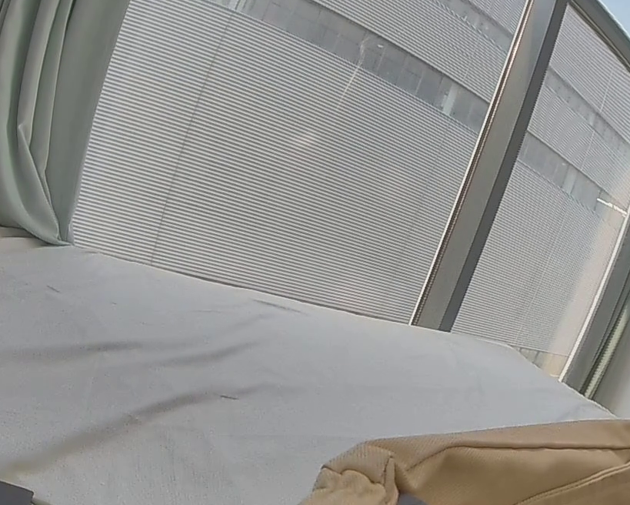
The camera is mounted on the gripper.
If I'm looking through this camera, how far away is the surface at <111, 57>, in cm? 90.3 cm
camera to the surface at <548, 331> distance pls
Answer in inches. 67.7 in
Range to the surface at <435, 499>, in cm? 8.5 cm
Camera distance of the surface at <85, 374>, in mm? 474 mm
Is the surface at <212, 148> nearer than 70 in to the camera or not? yes
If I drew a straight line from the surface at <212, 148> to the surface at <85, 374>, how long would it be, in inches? 33.4 in
